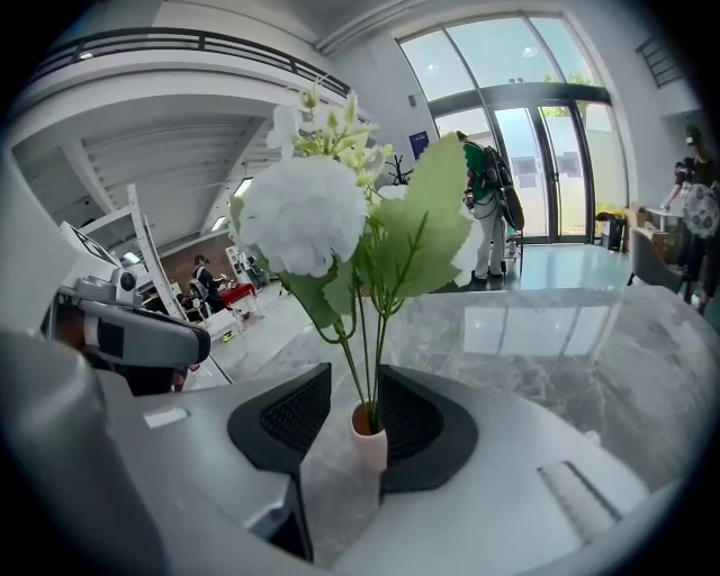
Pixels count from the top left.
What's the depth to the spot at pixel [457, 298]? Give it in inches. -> 16 in.
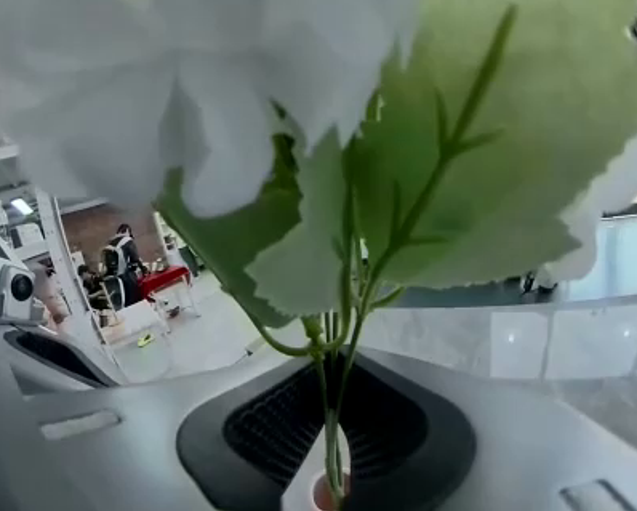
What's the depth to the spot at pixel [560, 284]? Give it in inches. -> 54 in.
